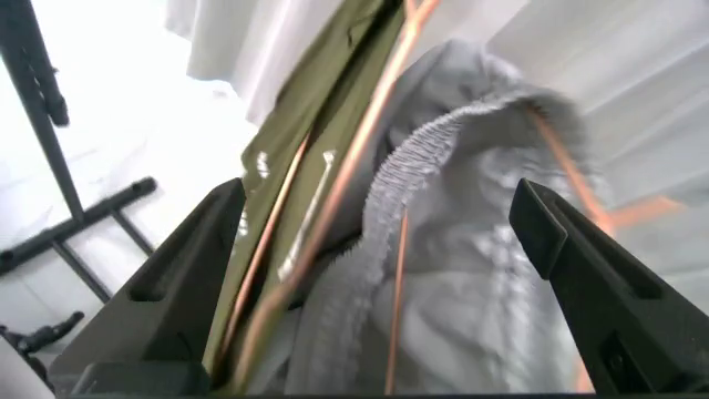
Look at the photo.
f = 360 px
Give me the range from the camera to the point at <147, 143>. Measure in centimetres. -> Close to 110.4 centimetres.
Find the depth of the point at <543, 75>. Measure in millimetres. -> Estimated at 646 millimetres.
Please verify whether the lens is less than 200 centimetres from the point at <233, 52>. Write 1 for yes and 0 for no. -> 1
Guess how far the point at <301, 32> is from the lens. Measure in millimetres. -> The depth is 939 millimetres.
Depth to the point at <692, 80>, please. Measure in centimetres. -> The depth is 51.1 centimetres.
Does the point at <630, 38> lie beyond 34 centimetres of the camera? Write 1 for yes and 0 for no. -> 1
